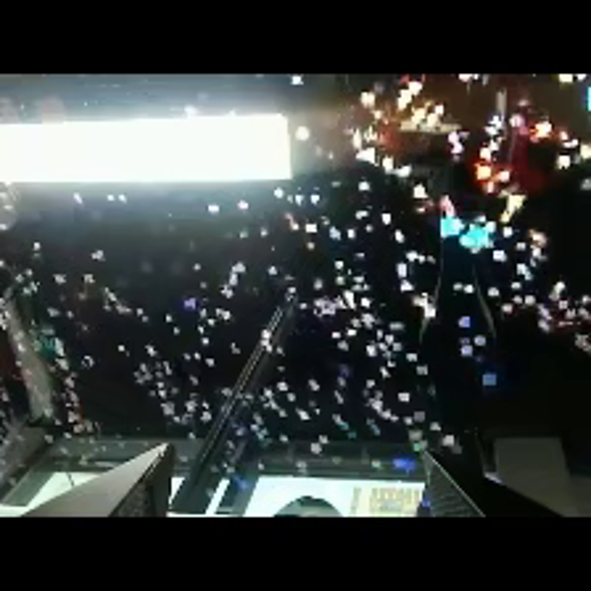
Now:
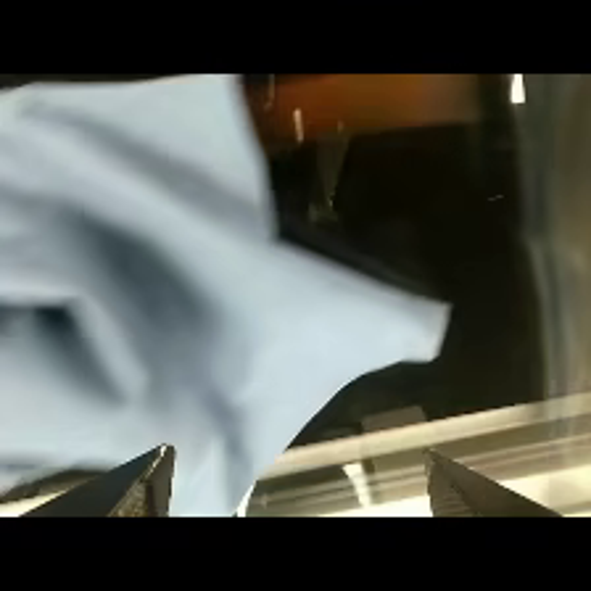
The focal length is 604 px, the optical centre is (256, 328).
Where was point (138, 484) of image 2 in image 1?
on the gripper
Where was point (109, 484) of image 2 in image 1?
on the gripper
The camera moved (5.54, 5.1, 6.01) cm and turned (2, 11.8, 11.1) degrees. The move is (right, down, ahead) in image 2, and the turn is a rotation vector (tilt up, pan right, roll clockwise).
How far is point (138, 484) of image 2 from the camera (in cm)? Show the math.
Same point in image 1: it moves with the camera, so can't triangulate
Estimated depth: about 16.3 cm
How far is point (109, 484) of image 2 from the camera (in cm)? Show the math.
Same point in image 1: it moves with the camera, so can't triangulate
Estimated depth: about 15.7 cm
